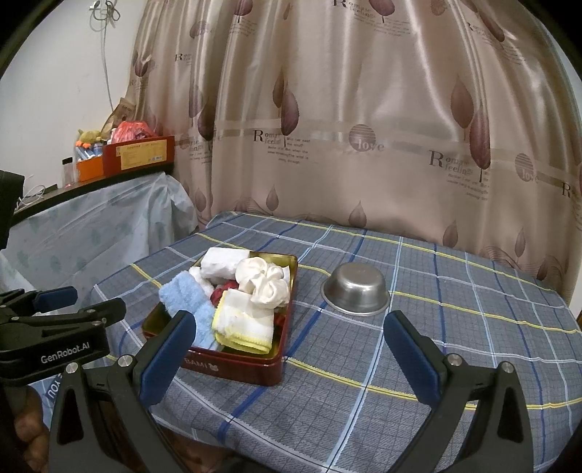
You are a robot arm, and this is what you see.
Please estimate how far the cream scrunchie near (264, 282) lies from the upside-down steel bowl near (358, 288). [m]
=> approx 0.160m
Need depth of the white packet near (222, 264) from the camera. [m]
=> Depth: 0.320m.
For the upside-down steel bowl near (358, 288) and the dark red tin near (233, 368), whose distance to the camera is larger?
=> It's the upside-down steel bowl.
Out of the plaid-covered table near (463, 330) and the beige curtain near (363, 127), which one is the farther away?
=> I think the beige curtain.
Checking: how far is the spot at (363, 156) from my camera right now? [m]
=> Somewhere near 0.545m.
The light blue fuzzy cloth near (186, 298) — depth? [m]
=> I'd say 0.265m.
Give the 3D distance separating the beige curtain near (363, 127) and the spot at (110, 301). [m]
=> About 0.627m.
Camera distance of the cream scrunchie near (264, 282)? [m]
=> That's 0.272m.
